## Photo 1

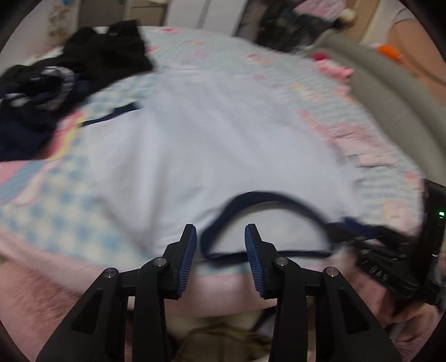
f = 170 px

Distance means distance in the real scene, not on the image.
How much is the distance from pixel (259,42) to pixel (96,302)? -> 229.7 centimetres
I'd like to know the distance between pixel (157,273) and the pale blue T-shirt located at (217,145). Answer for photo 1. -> 17.1 centimetres
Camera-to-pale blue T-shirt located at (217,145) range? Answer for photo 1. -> 21.0 centimetres
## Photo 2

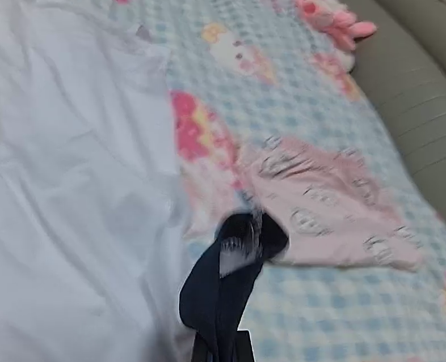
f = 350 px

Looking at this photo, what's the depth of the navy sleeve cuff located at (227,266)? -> 12.6 centimetres
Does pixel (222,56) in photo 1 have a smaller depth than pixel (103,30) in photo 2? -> no
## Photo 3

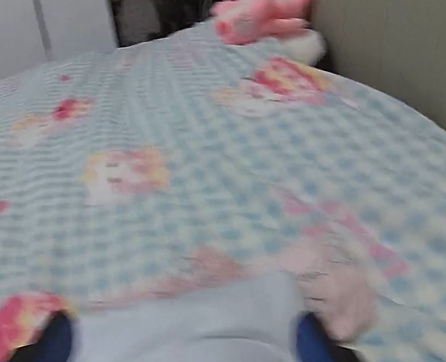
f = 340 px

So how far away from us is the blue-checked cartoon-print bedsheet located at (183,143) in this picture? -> 44.9 centimetres
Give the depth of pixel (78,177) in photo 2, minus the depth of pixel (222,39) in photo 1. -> -59.7 centimetres
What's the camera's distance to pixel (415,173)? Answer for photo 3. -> 30.0 centimetres
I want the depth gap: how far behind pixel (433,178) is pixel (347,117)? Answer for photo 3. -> 12.1 centimetres
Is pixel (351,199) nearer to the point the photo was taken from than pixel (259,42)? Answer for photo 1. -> yes
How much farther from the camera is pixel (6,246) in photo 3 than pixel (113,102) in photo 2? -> 7.0 centimetres
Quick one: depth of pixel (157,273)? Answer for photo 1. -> 6.5 centimetres
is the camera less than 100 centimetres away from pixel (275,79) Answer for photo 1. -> yes
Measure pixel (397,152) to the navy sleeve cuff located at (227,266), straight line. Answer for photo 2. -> 75.1 centimetres
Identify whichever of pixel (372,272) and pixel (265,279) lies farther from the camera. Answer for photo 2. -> pixel (372,272)
